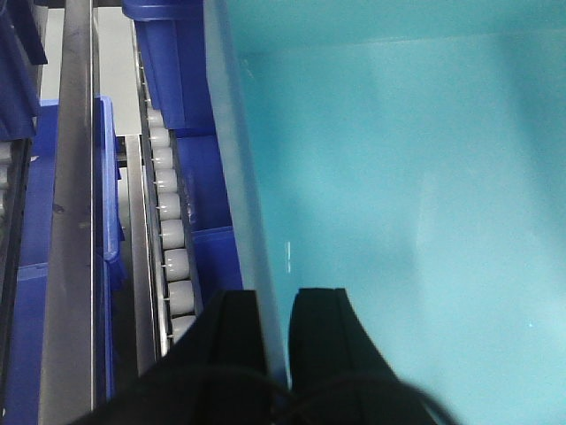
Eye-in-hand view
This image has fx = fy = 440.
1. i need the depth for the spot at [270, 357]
8.8cm.
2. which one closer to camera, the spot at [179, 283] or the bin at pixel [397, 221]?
The bin at pixel [397, 221].
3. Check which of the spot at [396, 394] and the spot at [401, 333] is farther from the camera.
The spot at [401, 333].
